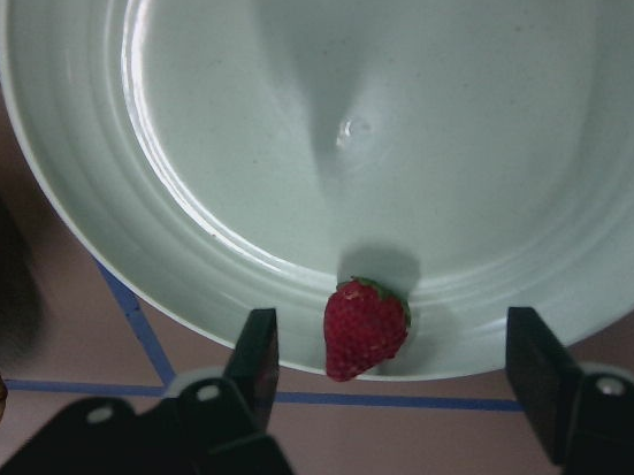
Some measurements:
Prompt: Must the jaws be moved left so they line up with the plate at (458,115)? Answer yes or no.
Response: no

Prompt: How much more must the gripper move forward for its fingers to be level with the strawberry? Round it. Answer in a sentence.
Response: In the pointing direction, the distance still to close between the jaws and the strawberry is 3 cm.

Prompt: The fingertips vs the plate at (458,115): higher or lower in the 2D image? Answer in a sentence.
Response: In the 2D image, the fingertips appear lower than the plate at (458,115).

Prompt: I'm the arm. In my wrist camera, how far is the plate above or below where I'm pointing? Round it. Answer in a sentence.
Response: In gripper coordinates, the vertical delta from the gripper's pointing axis to the plate is 6 cm up.

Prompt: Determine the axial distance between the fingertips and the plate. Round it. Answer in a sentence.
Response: The forward distance from the fingertips along the approach axis to the plate is 1 cm.

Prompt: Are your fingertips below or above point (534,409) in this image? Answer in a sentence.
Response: In the image, the fingertips are above point (534,409).

